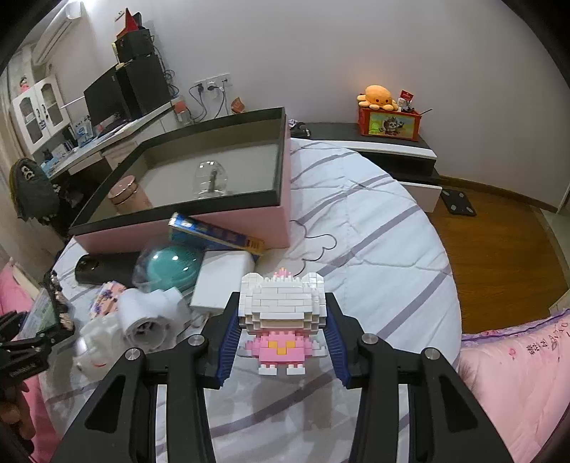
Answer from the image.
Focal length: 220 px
A string stretched from the black case located at column 103, row 269 to the white plastic toy located at column 143, row 317 would measure 0.140 m.
In camera coordinates, the low cabinet located at column 392, row 150 has a depth of 0.891 m.
In camera coordinates, the white plastic toy located at column 143, row 317 has a depth of 0.117 m.
The camera sees the blue carton located at column 217, row 233 at a depth of 0.170 m.
The black case located at column 103, row 269 is at a depth of 0.193 m.
In the depth comparison of the teal ball located at column 171, row 264 and the point at column 146, row 84, the closer one is the teal ball located at column 171, row 264.
